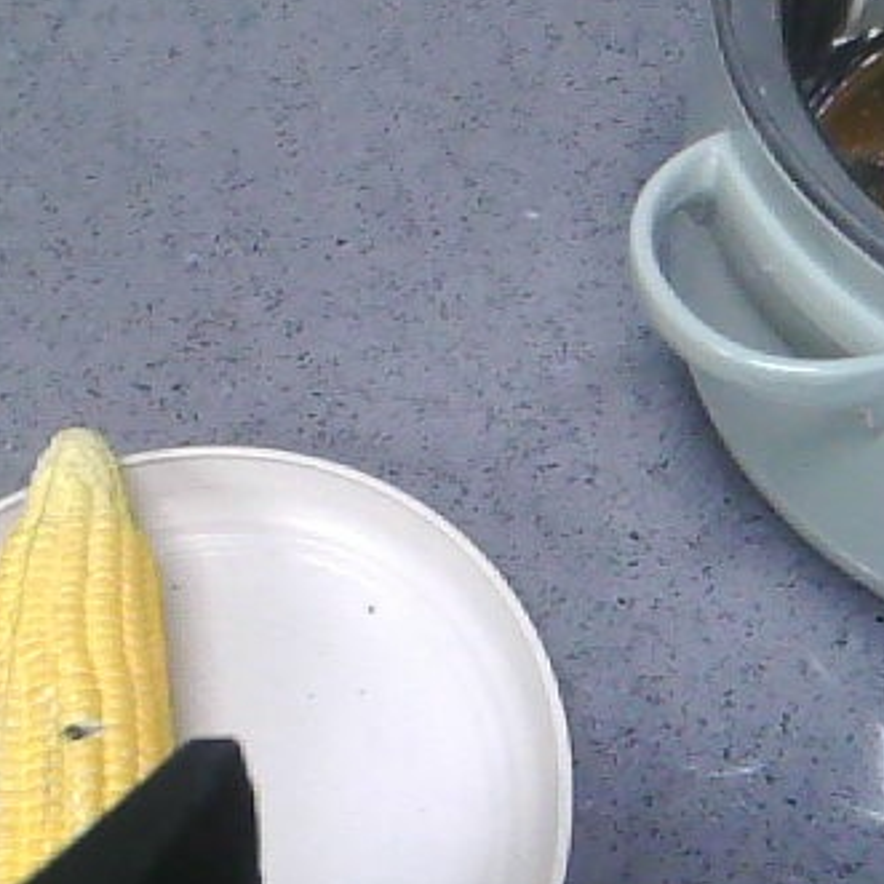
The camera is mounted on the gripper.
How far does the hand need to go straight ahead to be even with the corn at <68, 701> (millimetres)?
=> That'd be 162 mm.
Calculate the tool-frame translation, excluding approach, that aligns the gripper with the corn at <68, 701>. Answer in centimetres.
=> Move 11.5 cm left and 8.5 cm down.
